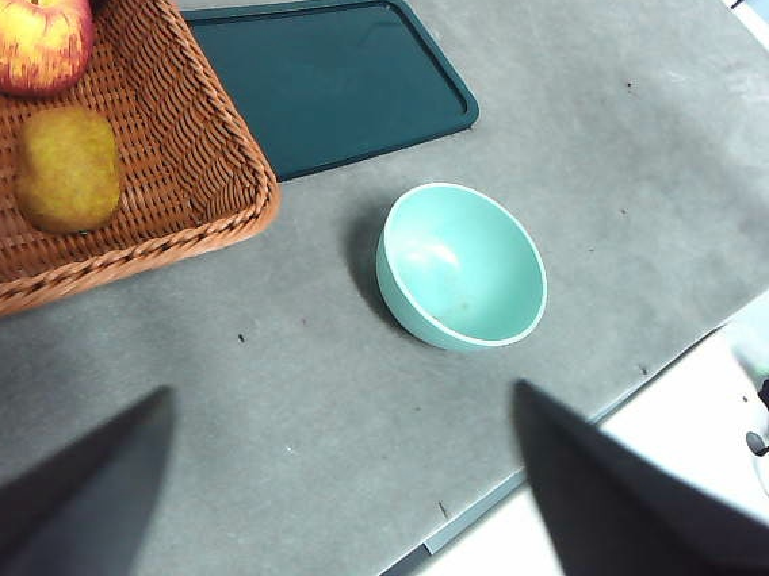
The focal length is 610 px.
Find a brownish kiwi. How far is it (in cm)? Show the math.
Pixel: (68, 171)
Opposite edges: (68, 106), (68, 233)
Span in pixels = 233 - 106 = 127 px
Actual span ≈ 6.9 cm
Distance = focal length × actual span / span in pixels = 610 × 6.9 / 127 = 33.1 cm
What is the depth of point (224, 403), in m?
0.35
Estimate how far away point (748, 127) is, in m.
0.75
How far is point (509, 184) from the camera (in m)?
0.54
